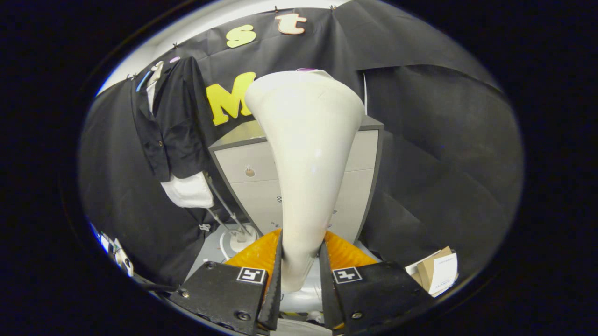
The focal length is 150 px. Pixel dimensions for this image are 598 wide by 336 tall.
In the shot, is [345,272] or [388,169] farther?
[388,169]

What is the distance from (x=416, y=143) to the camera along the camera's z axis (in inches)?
19.58

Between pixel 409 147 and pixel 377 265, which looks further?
pixel 409 147

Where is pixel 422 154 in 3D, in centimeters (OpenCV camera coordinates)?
(50.5, -7.7, 48.3)

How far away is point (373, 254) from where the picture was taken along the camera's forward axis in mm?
891

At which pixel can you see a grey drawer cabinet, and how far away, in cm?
(243, 164), 42.2 cm

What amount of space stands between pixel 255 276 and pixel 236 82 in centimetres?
92.6

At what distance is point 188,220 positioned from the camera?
109.5 centimetres

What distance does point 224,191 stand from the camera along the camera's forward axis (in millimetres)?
879

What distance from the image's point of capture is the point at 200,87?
391 mm

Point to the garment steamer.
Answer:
[306, 154]

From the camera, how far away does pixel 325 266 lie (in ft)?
0.241

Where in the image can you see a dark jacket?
[170, 116]

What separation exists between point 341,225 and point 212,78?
1159mm

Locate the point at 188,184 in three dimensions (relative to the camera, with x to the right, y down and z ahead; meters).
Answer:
(-0.470, 0.068, 0.480)

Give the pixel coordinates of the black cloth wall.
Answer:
(444,140)

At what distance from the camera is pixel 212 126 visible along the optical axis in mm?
490

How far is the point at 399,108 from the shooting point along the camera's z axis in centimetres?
52.3

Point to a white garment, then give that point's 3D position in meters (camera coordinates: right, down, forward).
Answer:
(189, 191), at (-0.474, 0.101, 0.490)

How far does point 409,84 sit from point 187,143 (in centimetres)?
89.0

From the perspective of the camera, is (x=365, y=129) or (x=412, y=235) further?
(x=412, y=235)

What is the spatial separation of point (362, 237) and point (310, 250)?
4.215 ft
